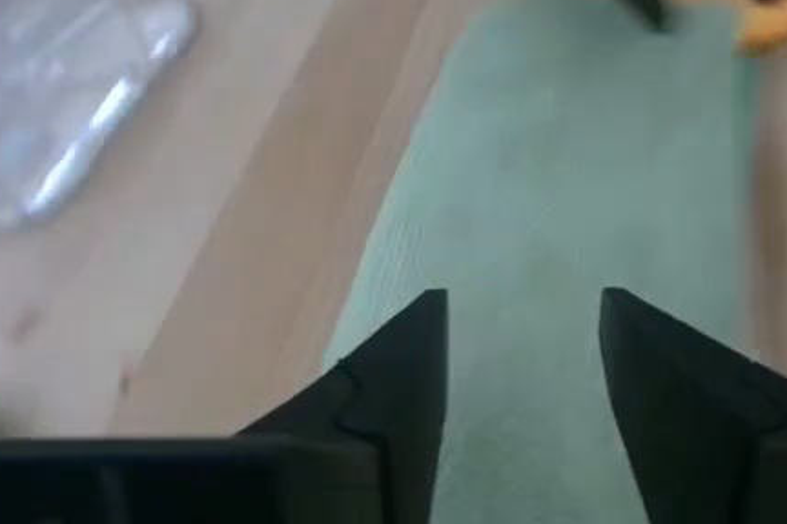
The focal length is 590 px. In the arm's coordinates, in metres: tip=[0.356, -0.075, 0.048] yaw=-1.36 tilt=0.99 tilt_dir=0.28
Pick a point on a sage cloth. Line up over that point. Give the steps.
Sage cloth: pixel (560, 230)
Spot straight below the gripper: (532, 421)
Error right in the image ≈ 0.012 m
Error up in the image ≈ 0.062 m
Image right, in the arm's axes = (cos(yaw), sin(yaw)) = (cos(-1.36), sin(-1.36)) = (0.209, -0.978)
Image up, in the arm's axes = (-sin(yaw), cos(yaw)) = (0.978, 0.209)
Move = error right · image right + error up · image up = 0.012 · (0.209, -0.978) + 0.062 · (0.978, 0.209) = (0.063, 0.001) m
Target = tip + move = (0.356, -0.075) + (0.063, 0.001) = (0.419, -0.074) m
Length of the move = √(0.063² + 0.001²) = 0.063 m
Already lined up (within 0.02 m)? 0.063 ≥ 0.02, so no
